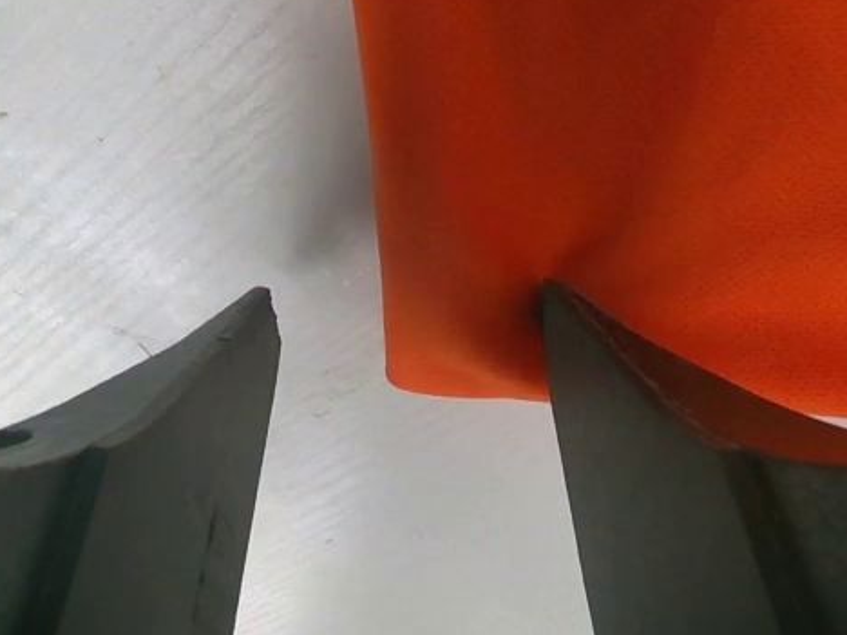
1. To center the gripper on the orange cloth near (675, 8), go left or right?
right
